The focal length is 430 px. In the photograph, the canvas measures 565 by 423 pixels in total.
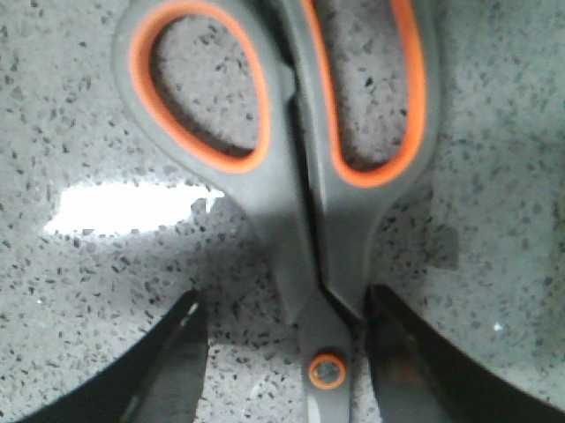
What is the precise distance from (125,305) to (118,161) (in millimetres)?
43

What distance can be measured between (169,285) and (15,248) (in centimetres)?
4.5

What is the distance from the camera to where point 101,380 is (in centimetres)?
7.4

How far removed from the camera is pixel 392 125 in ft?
0.376

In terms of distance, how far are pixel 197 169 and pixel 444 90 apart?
0.227 ft

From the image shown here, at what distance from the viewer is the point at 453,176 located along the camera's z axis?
0.122m

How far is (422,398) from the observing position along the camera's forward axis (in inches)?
3.00

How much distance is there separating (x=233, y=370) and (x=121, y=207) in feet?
0.197

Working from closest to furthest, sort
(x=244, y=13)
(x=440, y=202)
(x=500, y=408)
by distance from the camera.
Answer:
(x=500, y=408), (x=244, y=13), (x=440, y=202)

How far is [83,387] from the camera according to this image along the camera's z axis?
72mm

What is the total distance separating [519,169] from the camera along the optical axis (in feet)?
0.400

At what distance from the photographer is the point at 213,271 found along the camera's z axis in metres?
0.128

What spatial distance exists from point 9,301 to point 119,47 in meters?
0.082

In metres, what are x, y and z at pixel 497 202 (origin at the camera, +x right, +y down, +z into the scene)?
(0.060, 0.000, 0.124)

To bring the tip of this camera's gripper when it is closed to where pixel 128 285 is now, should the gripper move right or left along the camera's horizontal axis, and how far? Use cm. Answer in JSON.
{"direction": "left", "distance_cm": 4.7}

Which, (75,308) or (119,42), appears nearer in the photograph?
(119,42)

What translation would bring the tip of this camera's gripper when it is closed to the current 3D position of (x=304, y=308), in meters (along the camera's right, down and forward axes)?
(0.004, -0.002, 0.004)

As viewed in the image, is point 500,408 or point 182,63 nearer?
point 500,408

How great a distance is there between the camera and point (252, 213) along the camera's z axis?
0.375 feet

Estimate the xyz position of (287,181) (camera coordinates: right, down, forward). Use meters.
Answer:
(0.000, -0.005, 0.112)

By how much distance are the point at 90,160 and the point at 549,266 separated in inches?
5.32

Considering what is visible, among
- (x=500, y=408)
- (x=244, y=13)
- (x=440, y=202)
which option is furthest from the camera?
(x=440, y=202)

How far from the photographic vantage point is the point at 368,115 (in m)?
0.116

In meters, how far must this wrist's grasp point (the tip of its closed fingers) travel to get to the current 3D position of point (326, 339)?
0.015

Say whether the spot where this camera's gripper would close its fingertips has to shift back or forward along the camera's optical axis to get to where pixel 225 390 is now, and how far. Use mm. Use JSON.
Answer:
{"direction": "forward", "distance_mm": 19}

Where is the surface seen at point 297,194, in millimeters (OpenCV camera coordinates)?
(3, -2, 113)
